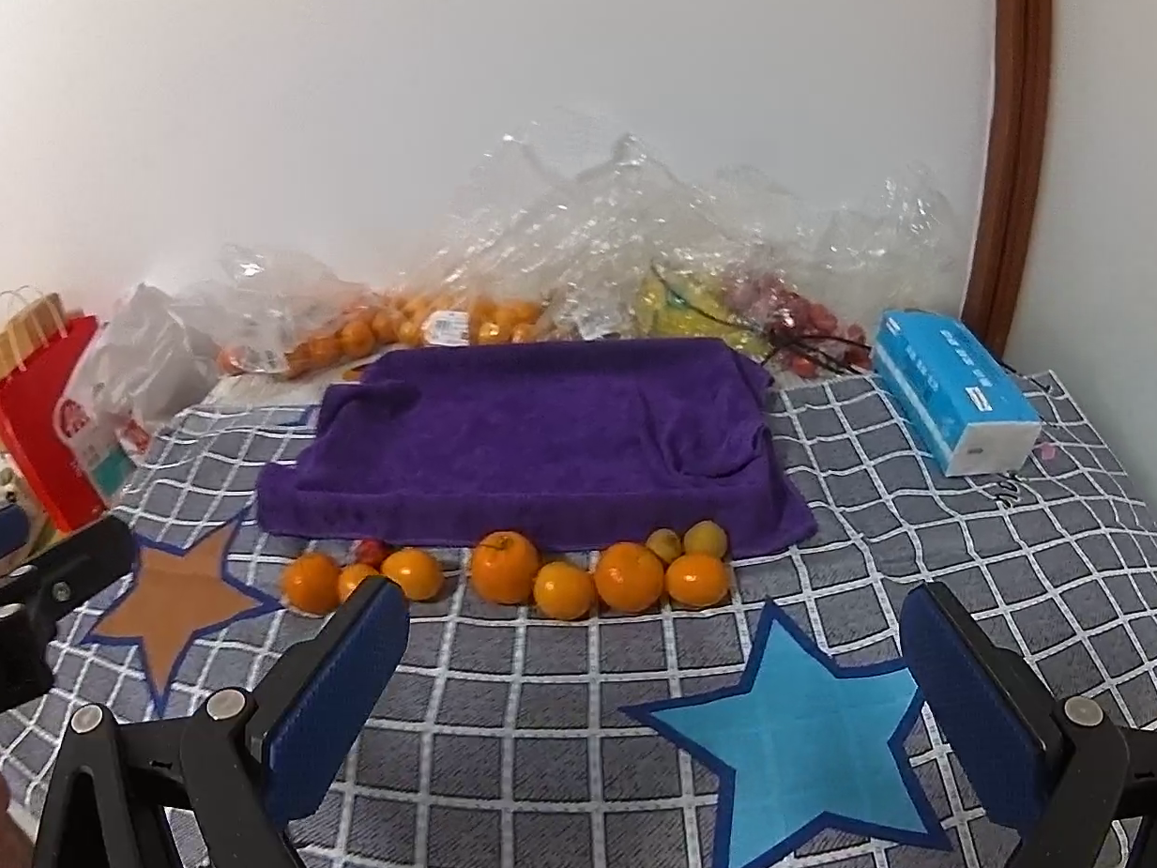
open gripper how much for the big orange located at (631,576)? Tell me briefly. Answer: Approximately 4.0 cm.
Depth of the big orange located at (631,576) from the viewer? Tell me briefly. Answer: Around 31.6 cm.
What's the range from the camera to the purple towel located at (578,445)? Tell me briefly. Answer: Depth: 44.9 cm.
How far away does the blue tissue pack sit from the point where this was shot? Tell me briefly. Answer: 37.6 cm.
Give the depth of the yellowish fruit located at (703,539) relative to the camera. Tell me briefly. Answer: The depth is 34.4 cm.
